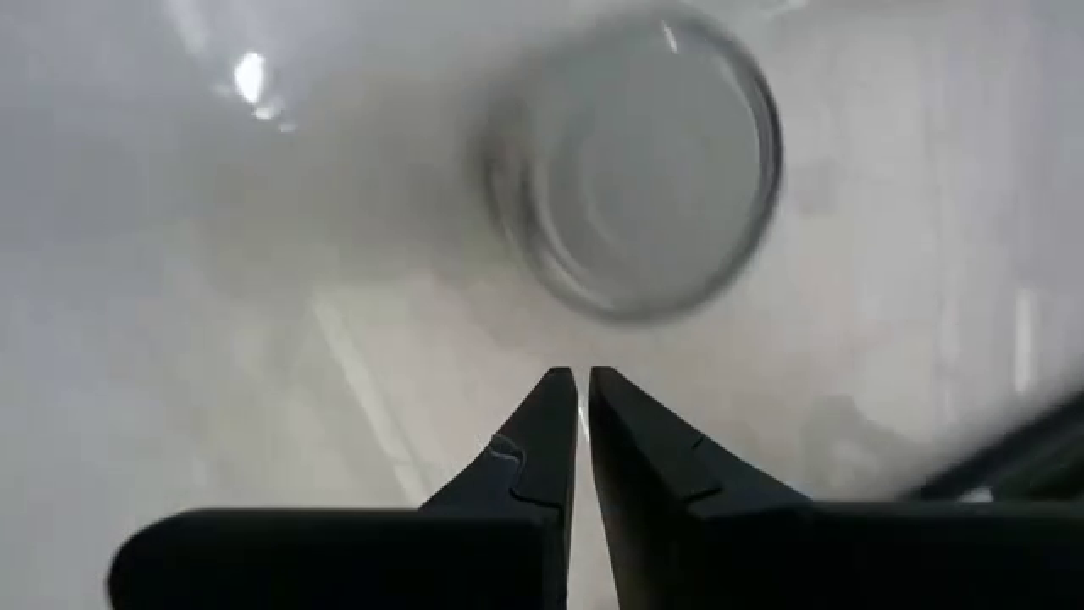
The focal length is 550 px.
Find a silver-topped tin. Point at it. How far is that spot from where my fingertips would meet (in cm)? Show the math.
Where the fingertips would meet: at (593, 398), depth ≈ 10.9 cm
Silver-topped tin: at (636, 161), depth ≈ 18.6 cm
Ahead = object depth - fingertip depth = 18.6 - 10.9 = 7.7 cm
Right of the fingertips ≈ 2.2 cm
Down from the fingertips ≈ -6.7 cm
Distance = √(ahead² + right² + down²) = √(7.7² + 2.2² + (-6.7)²) = 10.4 cm
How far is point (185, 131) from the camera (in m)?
0.143
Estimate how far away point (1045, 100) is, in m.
0.234
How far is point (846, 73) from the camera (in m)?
0.199
